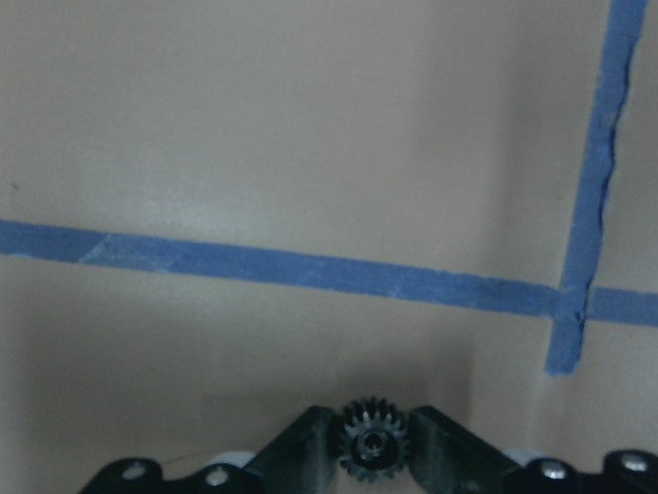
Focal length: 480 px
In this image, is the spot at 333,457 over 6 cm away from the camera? Yes
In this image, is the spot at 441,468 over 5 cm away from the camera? Yes
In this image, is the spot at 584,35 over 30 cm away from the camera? No
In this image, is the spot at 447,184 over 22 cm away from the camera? No
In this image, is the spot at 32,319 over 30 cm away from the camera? No
